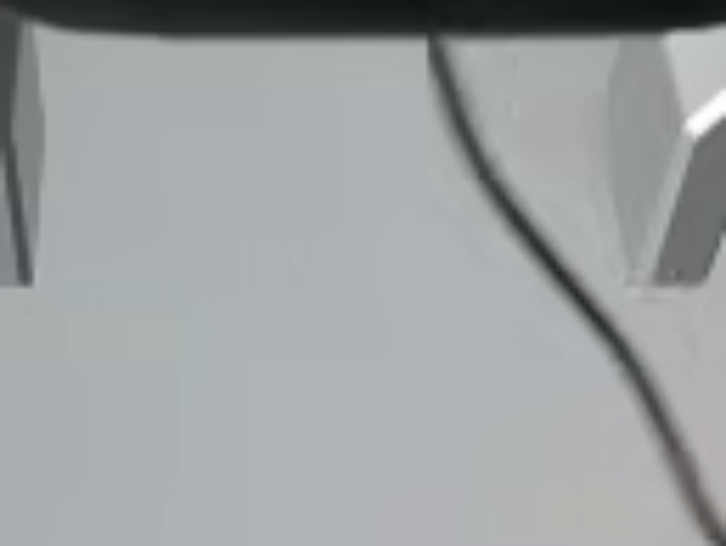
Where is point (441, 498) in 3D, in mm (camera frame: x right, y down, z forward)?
(17, 49, 379)

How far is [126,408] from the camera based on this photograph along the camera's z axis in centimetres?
40.0

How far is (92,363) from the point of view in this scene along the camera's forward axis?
15.97 inches

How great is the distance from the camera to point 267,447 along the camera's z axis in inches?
15.37

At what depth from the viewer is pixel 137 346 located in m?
0.405

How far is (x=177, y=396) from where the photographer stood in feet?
1.311

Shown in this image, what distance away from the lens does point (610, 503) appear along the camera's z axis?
37.2 cm

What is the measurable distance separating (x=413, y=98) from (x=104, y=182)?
8.0 cm

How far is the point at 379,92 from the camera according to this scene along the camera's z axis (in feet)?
1.369

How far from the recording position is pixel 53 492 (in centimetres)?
39.6

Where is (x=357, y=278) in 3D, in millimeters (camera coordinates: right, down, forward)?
(-1, 1, 401)

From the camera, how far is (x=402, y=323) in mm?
395

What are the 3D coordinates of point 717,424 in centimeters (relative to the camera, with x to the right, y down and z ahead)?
(7.4, 3.2, 37.3)

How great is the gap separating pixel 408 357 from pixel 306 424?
0.028 m
